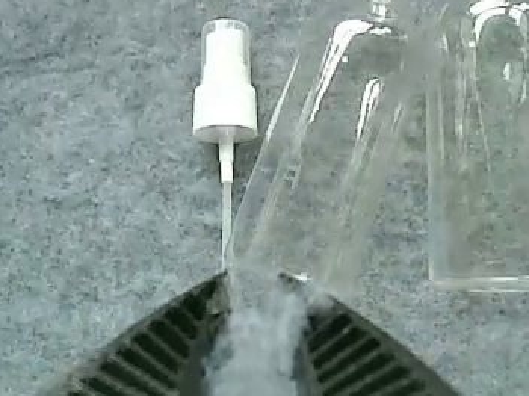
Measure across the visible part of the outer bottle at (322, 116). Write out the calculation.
Actual size ≈ 4.4 cm
Endpoints: (279, 103), (396, 139)
Apparent size = sqrt((396 - 279)^2 + (139 - 103)^2) = 122 px
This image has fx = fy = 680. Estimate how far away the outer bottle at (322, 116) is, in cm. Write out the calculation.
Depth = focal length * actual size / apparent size = 680 * 4.4 / 122 = 24.5 cm
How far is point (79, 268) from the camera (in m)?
0.251
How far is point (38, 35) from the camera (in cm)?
27.9
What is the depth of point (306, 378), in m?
0.103
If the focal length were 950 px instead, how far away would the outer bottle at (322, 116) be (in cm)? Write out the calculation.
Depth = focal length * actual size / apparent size = 950 * 4.4 / 122 = 34.3 cm
